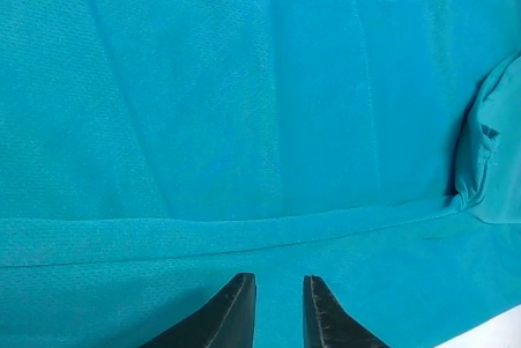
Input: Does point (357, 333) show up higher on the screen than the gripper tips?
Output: No.
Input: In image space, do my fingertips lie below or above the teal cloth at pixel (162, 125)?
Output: In the image, the fingertips are below the teal cloth at pixel (162, 125).
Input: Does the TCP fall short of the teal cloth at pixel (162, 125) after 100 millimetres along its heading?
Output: no
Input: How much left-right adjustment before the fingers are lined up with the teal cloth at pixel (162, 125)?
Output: Seen from the wrist camera, the teal cloth at pixel (162, 125) is offset from the fingertips by 42 millimetres left.
